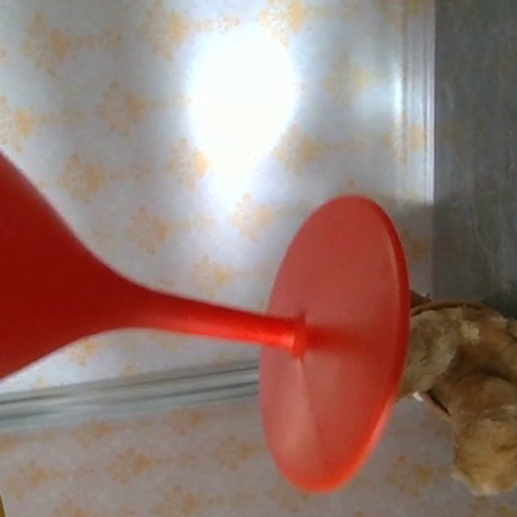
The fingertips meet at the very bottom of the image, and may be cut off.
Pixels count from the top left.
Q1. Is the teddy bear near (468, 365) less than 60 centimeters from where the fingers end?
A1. yes

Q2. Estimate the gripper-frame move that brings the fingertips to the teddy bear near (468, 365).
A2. right by 15.7 centimeters, down by 19.1 centimeters and forward by 33.3 centimeters

